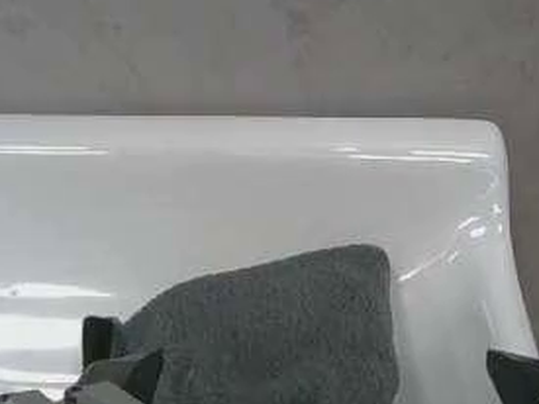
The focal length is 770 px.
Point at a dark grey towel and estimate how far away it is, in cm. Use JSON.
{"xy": [279, 348], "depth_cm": 22.7}
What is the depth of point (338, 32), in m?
0.28
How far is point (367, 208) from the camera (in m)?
0.28
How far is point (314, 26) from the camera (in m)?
0.28
